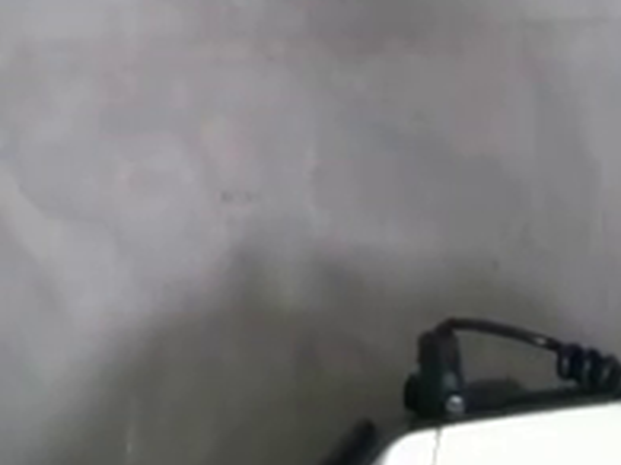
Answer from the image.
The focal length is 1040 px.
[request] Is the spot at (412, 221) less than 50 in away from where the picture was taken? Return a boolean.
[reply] True
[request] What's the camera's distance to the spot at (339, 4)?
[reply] Approx. 32.9 in.
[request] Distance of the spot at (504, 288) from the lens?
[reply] Approx. 32.9 in.
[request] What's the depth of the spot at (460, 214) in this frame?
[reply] Approx. 32.9 in.
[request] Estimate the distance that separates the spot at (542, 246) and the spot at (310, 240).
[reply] Approx. 7.5 in.
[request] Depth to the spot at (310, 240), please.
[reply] Approx. 31.8 in.
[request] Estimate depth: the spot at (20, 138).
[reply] Approx. 30.3 in.
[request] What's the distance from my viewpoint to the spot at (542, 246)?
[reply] Approx. 33.3 in.
